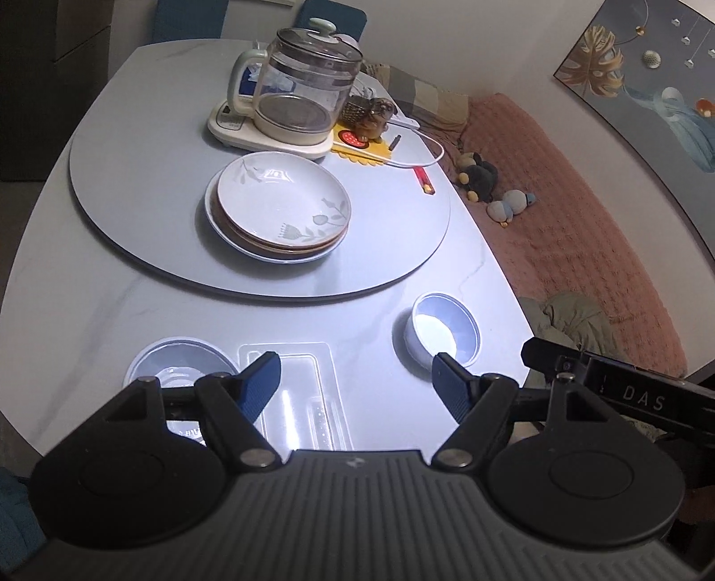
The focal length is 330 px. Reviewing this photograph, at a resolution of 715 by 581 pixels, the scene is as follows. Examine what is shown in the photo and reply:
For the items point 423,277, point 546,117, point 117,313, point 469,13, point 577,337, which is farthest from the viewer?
point 546,117

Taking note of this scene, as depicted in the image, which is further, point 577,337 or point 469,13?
point 469,13

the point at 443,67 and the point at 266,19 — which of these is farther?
the point at 443,67

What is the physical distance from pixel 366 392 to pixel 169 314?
0.253 m

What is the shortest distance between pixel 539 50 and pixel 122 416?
8.259 feet

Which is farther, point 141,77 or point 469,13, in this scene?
point 469,13

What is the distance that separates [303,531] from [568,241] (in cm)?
167.8

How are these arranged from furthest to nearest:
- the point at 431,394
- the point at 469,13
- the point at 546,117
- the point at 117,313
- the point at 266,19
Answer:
the point at 546,117 → the point at 469,13 → the point at 266,19 → the point at 431,394 → the point at 117,313

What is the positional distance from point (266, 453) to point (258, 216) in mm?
391

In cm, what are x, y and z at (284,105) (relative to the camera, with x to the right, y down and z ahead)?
(-11.3, -27.5, 47.0)

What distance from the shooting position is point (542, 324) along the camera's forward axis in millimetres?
1069

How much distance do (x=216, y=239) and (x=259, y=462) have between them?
1.294 feet

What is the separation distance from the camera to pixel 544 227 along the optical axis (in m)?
1.452

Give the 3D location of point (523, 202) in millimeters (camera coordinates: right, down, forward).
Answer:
(836, -391, 1495)

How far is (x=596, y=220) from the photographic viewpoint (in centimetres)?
128.0

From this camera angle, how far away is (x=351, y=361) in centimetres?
40.8

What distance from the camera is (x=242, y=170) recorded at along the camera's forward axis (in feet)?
1.432

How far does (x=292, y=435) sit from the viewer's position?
12.91 inches

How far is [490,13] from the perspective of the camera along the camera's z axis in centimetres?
142.1

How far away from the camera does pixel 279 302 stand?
1.358 ft

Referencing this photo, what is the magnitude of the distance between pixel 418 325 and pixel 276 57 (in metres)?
0.458

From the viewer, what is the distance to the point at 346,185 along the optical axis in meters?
0.572

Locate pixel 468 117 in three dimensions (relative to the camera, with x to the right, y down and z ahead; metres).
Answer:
(0.726, -1.049, 1.896)
